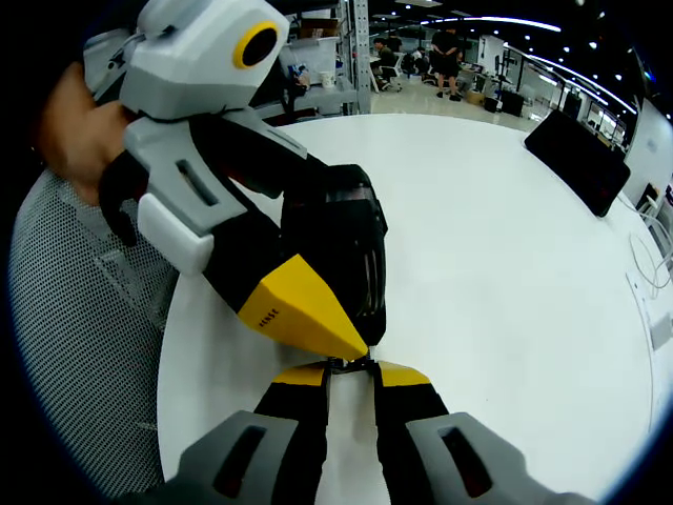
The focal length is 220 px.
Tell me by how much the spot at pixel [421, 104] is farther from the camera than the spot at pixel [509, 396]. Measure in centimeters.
253.5

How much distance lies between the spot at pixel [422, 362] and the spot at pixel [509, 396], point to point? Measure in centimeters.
7.0

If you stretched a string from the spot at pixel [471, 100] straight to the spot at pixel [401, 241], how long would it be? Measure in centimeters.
460.3

